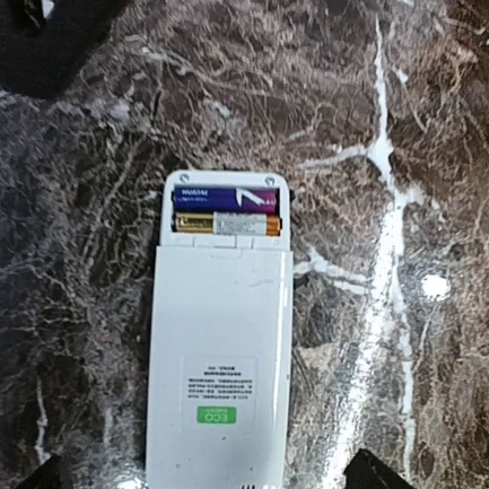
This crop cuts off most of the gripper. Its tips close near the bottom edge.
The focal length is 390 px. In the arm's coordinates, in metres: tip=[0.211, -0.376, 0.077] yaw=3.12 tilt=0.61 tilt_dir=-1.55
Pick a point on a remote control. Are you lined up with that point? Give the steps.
Remote control: pixel (217, 373)
Where the gripper would land if lowered vertically: (213, 438)
Error right in the image ~ 0.001 m
Error up in the image ~ 0.026 m
Image right, in the arm's axes = (cos(yaw), sin(yaw)) = (cos(3.12), sin(3.12)) = (-1.000, 0.022)
Image up, in the arm's axes = (-sin(yaw), cos(yaw)) = (-0.022, -1.000)
Move = error right * image right + error up * image up = 0.001 * (-1.000, 0.022) + 0.026 * (-0.022, -1.000) = (-0.002, -0.026) m
Target = tip + move = (0.211, -0.376) + (-0.002, -0.026) = (0.209, -0.402) m
Distance to move = sqrt((-0.002)**2 + (-0.026)**2) = 0.026 m
Lined up (within 0.02 m)? 0.026 >= 0.02, so no
